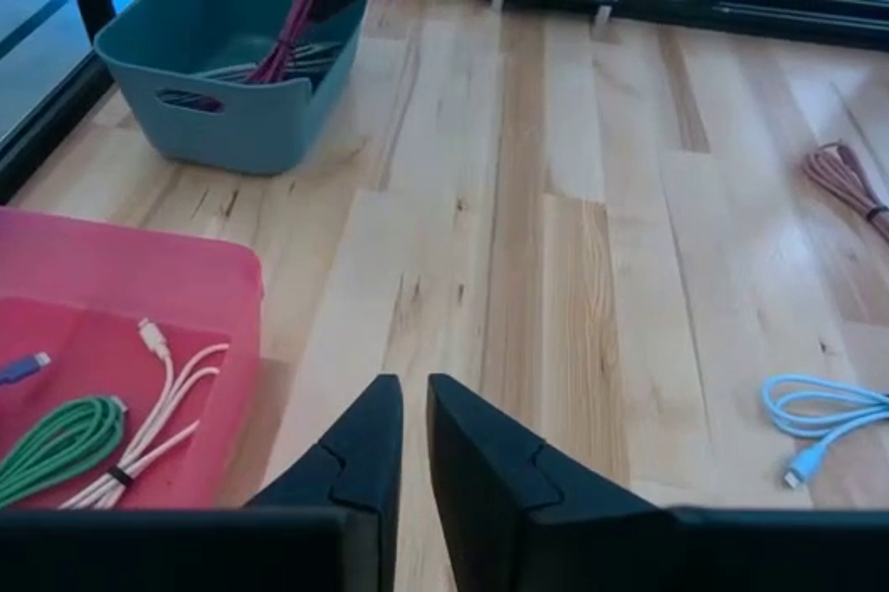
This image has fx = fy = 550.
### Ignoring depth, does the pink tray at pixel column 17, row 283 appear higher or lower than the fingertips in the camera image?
higher

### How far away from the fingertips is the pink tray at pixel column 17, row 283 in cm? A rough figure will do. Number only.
29

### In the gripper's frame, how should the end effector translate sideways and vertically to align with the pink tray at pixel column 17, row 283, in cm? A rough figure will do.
21 to the left, 4 down

